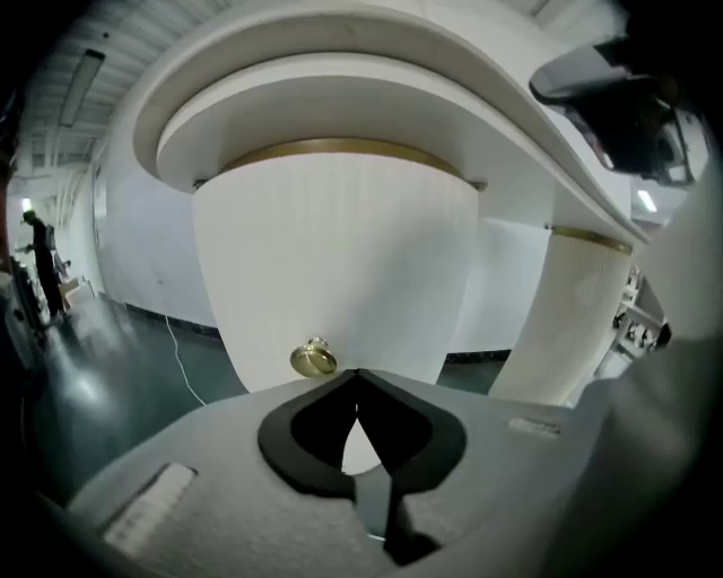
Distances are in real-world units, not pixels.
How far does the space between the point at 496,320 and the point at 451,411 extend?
0.931 m

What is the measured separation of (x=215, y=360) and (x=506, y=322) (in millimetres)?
1583

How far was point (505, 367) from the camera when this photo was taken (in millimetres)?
527

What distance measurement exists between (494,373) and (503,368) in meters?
0.300

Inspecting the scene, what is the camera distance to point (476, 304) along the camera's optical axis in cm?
68.1

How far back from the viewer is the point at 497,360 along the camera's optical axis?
82.2 cm

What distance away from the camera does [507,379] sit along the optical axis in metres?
0.498

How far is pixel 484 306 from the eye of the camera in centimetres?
68.1

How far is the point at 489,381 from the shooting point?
0.699m

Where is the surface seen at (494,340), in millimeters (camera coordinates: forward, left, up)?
(759, -735, -297)

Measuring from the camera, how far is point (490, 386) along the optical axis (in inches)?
26.16

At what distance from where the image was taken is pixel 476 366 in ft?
2.642

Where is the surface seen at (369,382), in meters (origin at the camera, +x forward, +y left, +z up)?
(0.090, -0.007, -0.056)

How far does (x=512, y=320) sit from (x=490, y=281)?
1.041 ft

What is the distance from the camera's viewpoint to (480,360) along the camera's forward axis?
0.825 meters

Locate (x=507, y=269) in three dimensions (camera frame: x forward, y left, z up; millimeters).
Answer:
(604, -652, 72)
